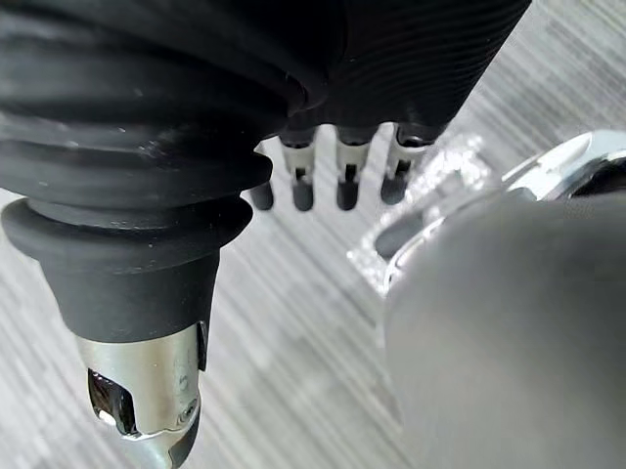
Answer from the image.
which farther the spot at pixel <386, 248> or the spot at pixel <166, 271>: The spot at pixel <386, 248>
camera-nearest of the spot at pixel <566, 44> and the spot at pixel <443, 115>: The spot at pixel <443, 115>
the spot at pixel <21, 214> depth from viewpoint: 5.2 centimetres
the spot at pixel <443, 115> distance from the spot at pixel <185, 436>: 12.7 centimetres
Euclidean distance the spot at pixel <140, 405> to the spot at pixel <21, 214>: 5.1 centimetres
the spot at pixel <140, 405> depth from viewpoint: 7.4 centimetres
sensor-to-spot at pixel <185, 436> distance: 9.1 centimetres
